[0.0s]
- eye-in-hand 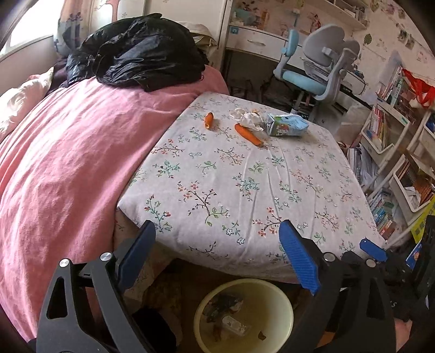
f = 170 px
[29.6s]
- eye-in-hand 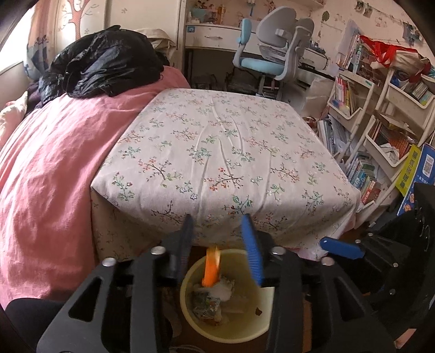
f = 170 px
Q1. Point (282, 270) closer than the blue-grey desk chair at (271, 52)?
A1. Yes.

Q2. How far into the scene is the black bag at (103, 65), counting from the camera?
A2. ~0.417m.

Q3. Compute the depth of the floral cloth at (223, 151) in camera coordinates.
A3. ~0.306m.

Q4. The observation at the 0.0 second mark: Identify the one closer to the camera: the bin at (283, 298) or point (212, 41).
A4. The bin at (283, 298).

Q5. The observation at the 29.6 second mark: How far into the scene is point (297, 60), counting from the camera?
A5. ~0.715m.

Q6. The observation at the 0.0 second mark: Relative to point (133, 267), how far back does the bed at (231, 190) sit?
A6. ~0.177m.

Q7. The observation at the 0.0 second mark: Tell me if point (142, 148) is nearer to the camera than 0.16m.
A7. No.

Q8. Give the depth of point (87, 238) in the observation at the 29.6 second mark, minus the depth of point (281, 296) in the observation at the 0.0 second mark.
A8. -0.099m.

